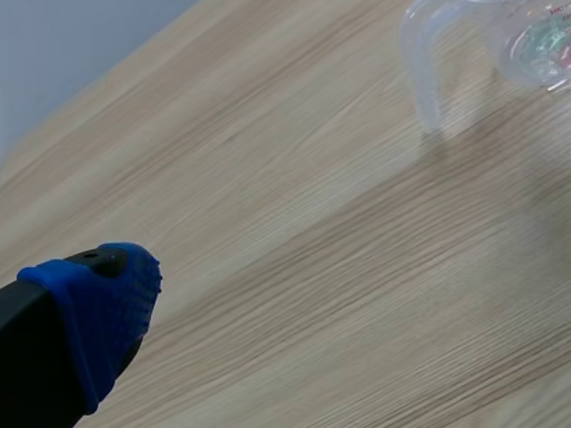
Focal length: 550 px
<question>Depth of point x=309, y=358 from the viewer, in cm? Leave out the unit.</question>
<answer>32.7</answer>
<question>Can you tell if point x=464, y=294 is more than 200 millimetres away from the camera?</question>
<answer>yes</answer>
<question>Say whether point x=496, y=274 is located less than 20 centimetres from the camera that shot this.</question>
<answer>no</answer>
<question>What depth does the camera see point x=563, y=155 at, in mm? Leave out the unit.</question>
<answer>305</answer>
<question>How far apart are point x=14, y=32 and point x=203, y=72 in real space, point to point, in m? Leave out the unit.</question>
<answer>0.322</answer>
